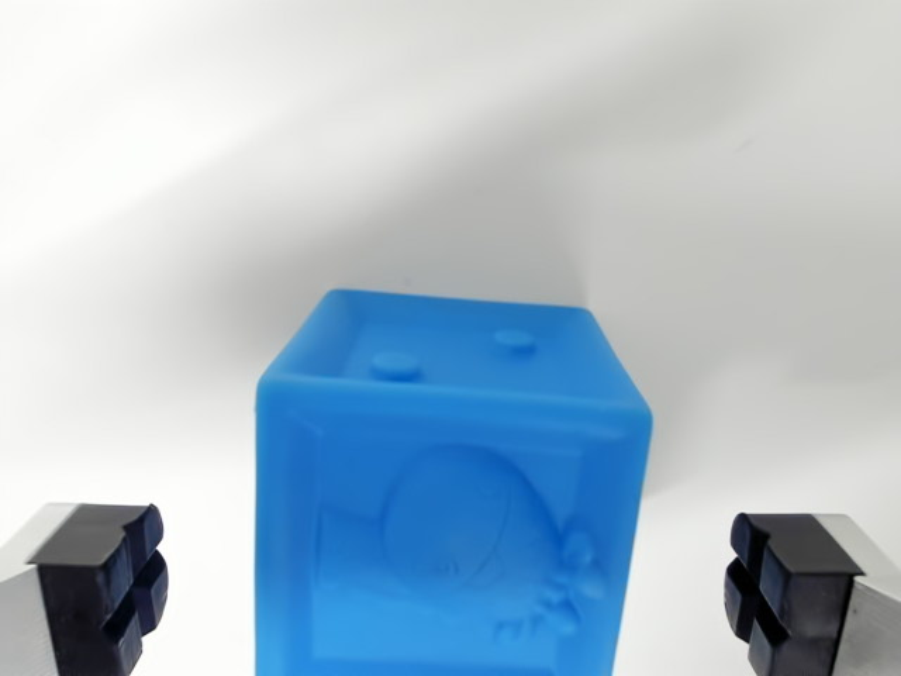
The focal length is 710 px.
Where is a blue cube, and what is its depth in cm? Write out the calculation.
Position in the image: (452, 447)
Endpoints: (258, 482), (641, 485)
Size in pixels = sqrt((641 - 258)^2 + (485 - 482)^2) = 383 px
Real size: about 5.3 cm
Depth = focal length * real size / size in pixels = 710 * 5.3 / 383 = 9.8 cm
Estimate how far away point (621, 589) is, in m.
0.102
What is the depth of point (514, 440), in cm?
9.7
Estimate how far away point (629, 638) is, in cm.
16.8
